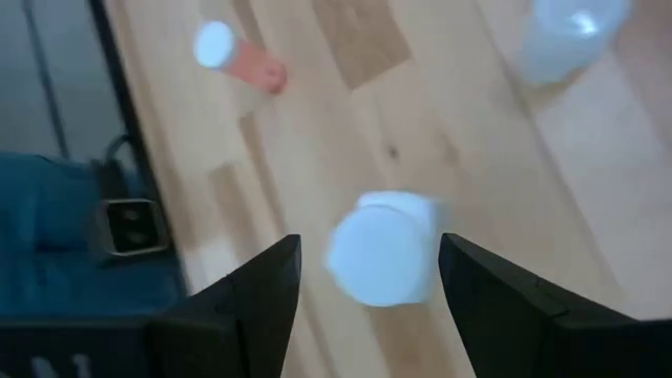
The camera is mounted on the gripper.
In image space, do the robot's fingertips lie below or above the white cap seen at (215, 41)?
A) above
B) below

B) below

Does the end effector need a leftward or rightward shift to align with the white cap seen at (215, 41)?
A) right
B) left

B) left

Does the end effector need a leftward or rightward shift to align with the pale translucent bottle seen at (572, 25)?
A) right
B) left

A) right

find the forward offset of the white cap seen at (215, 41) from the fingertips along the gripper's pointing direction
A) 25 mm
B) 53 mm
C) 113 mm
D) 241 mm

C) 113 mm

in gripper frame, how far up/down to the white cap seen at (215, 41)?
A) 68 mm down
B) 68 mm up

B) 68 mm up

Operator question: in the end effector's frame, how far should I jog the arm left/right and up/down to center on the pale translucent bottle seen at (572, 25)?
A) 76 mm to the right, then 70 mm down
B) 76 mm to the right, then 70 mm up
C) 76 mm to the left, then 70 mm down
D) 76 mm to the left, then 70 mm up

B) 76 mm to the right, then 70 mm up

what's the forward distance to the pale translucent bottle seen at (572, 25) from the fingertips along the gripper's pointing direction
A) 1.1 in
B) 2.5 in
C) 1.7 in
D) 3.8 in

C) 1.7 in

